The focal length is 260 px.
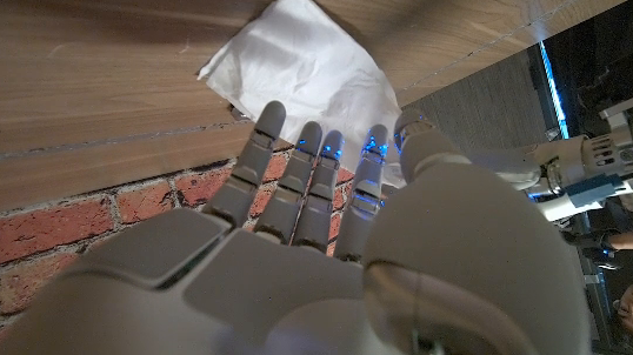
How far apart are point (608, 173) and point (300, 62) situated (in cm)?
21.7

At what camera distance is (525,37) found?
1.377ft

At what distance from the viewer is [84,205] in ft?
1.531

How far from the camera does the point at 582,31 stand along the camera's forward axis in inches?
40.24

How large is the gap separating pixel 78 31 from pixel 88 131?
139 millimetres

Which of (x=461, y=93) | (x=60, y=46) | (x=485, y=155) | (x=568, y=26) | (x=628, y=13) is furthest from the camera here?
(x=461, y=93)

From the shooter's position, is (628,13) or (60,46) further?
(628,13)

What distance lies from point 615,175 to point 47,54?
13.05 inches

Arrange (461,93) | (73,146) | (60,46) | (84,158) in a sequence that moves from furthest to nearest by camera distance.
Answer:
(461,93) → (84,158) → (73,146) → (60,46)

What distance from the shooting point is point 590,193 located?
168 millimetres

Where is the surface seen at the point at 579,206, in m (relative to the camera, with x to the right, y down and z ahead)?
(0.193, 0.019, 0.178)

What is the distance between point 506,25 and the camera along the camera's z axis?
12.96 inches

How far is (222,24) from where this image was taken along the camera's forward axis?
0.520 feet

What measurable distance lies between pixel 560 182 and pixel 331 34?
193mm

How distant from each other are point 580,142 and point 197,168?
0.606m

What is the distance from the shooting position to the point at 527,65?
1.442 m

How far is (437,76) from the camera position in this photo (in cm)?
49.7

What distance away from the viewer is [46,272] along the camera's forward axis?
42.8cm

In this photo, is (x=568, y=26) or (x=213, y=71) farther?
(x=568, y=26)

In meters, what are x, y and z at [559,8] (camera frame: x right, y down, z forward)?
(0.326, -0.209, 0.335)

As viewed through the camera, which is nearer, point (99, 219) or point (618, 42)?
point (99, 219)

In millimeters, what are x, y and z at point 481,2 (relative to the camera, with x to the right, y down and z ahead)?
(158, -153, 243)

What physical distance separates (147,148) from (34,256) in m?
0.271
